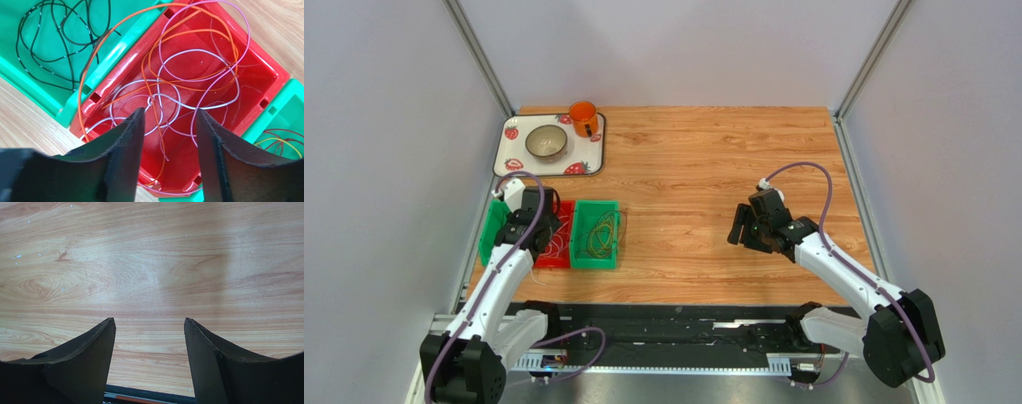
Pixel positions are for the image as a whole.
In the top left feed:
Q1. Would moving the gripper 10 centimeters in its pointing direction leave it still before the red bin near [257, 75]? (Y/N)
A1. N.

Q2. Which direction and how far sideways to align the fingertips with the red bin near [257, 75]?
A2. 8.4 centimeters right.

